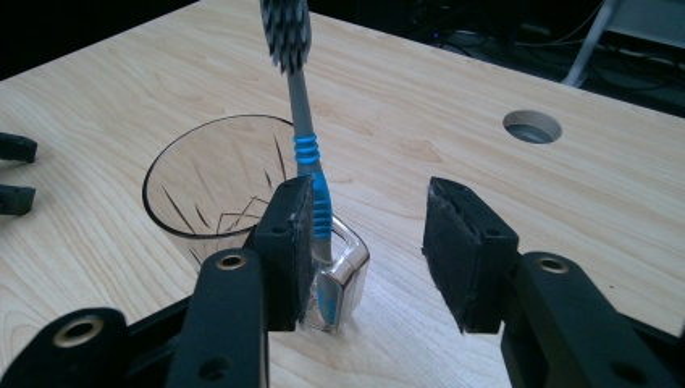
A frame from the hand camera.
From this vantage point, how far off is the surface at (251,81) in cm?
Maybe 39.8 centimeters.
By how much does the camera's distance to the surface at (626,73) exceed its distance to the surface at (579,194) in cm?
126.2 centimeters.
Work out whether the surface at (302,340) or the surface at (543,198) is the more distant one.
Farther: the surface at (543,198)
